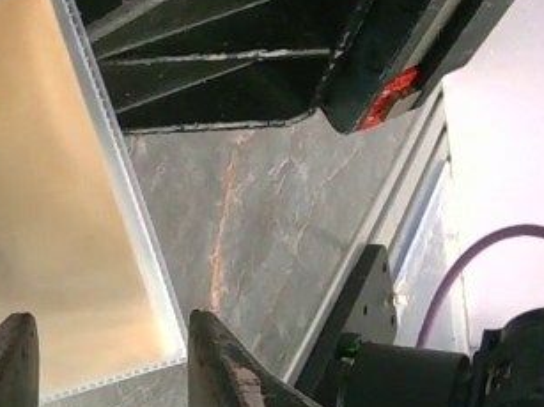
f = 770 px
(1) How far from the camera would you say the point at column 408, row 261 is? In centimetres, please. No need to be exact.
Solution: 55
(2) Could you estimate how far the point at column 435, row 23 is from the camera? In centimetres, please. No need to be exact.
Solution: 15
(3) i need the depth for the point at column 238, row 23
In centimetres, please. No need to be exact.
Solution: 16
(4) Is the point at column 29, row 57 at less than 20 cm from the camera?
Solution: yes
(5) How much distance lies between the point at column 257, row 85 and the point at column 31, row 266, point to point? In centimetres, please. No need to be exact.
Solution: 6
(6) Please tell me the depth of the point at column 31, row 266 as seen from the camera. In centimetres, please. No need to be exact.
Solution: 15
(7) How far is the point at column 123, row 353 from where the picture was taken? In centimetres, please. No need to be exact.
Solution: 16
